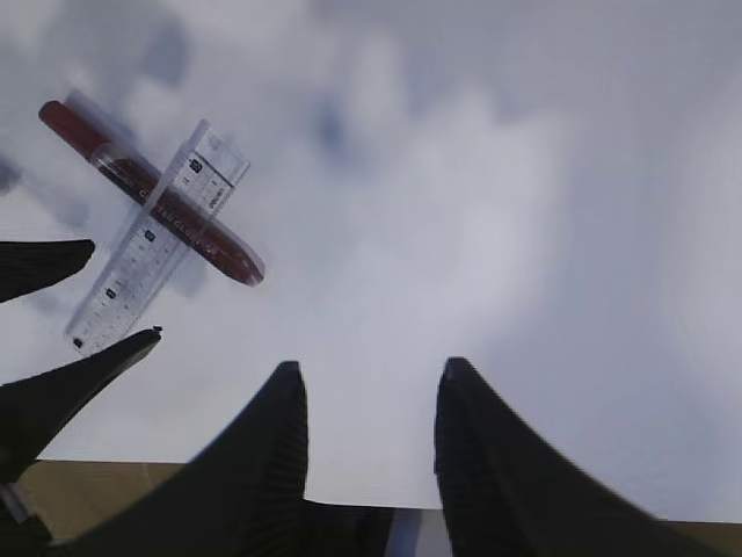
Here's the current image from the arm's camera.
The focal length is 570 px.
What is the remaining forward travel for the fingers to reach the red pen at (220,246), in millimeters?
152 millimeters
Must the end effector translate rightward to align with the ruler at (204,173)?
no
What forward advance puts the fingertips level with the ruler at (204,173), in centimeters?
14.5 centimeters
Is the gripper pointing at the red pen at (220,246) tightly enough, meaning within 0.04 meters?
no
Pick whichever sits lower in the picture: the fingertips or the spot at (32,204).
the fingertips
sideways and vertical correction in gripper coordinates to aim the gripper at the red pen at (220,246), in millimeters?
left by 68 millimeters, down by 35 millimeters
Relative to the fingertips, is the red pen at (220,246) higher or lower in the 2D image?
higher
